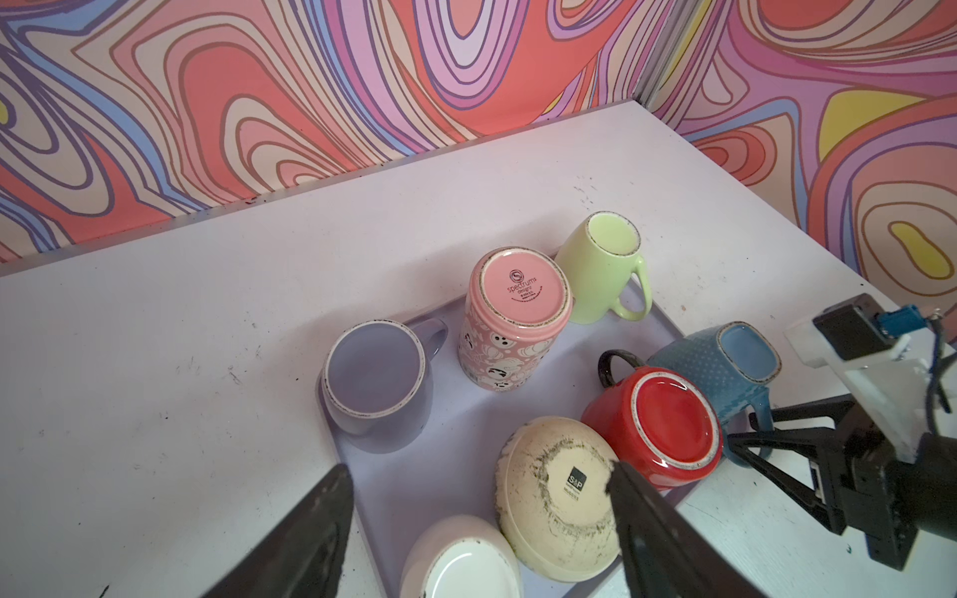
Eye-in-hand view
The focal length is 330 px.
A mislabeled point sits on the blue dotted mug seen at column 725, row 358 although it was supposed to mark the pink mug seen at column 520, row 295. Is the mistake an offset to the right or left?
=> right
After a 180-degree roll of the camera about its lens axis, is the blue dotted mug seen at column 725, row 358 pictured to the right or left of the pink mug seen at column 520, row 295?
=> left
